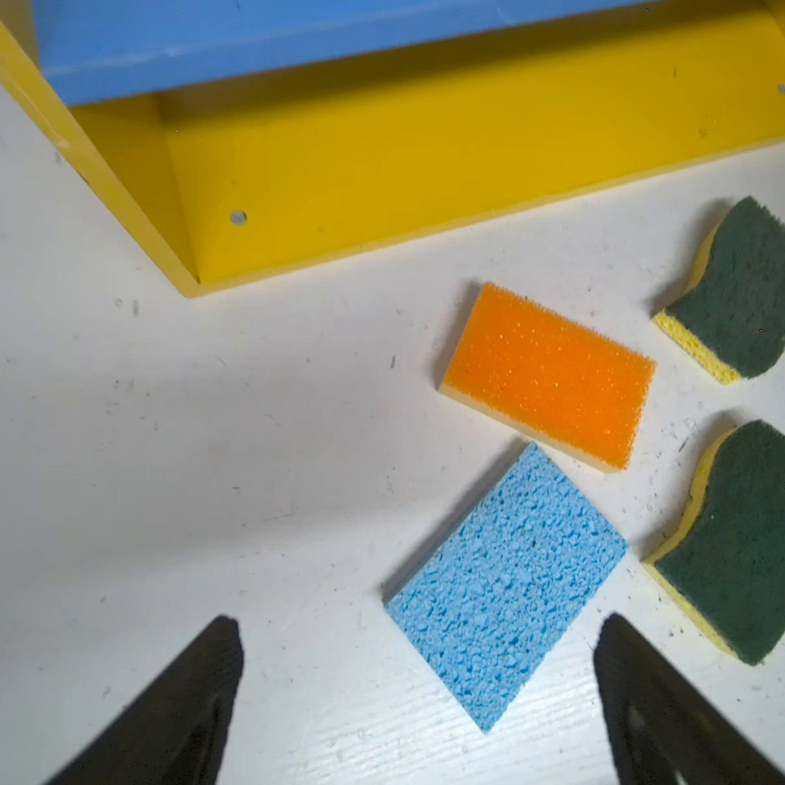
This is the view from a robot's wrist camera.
[request] Laying a cloth over one half of the frame, right or left, which half leaves the orange sponge at (537, 371) covered?
[reply] right
[request] Would shifting the dark green wavy-edged sponge at (729, 320) to the right, in the camera's view, reduce its clearance from the blue sponge at (515, 574)?
[reply] no
[request] To get the blue sponge at (515, 574) sliding toward the dark green wavy-edged sponge at (729, 320), which side of it do I hit, left or right, camera view?
[reply] left
[request] Cropping slivers off the image's upper edge, which object is lost sooner, the orange sponge at (537, 371) or the blue sponge at (515, 574)?
[reply] the orange sponge
[request] Reading the image line by line, starting at the top like a page of text, which of the blue sponge at (515, 574) or the dark green wavy-edged sponge at (729, 320) comes later?
[reply] the blue sponge
